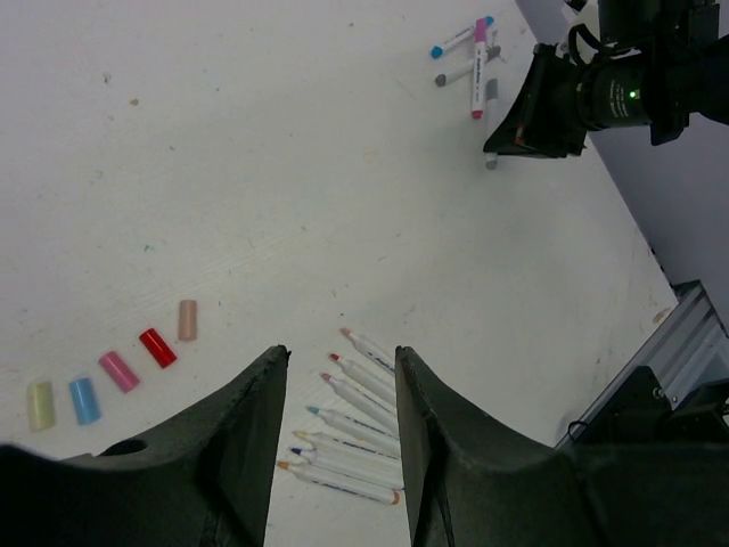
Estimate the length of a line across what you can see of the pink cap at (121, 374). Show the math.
Physical size ≈ 3.1 cm
Edges: (104, 354), (133, 388)
Size in the image = √((133 − 104)² + (388 − 354)²) = 45 px
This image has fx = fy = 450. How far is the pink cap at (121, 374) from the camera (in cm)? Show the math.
Distance = focal length × physical size / size in the image = 450 × 3.1 / 45 = 31.0 cm
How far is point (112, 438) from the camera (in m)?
0.312
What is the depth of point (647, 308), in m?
0.608
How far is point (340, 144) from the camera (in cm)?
44.4
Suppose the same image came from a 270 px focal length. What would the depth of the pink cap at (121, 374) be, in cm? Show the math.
Distance = focal length × physical size / size in the image = 270 × 3.1 / 45 = 18.6 cm
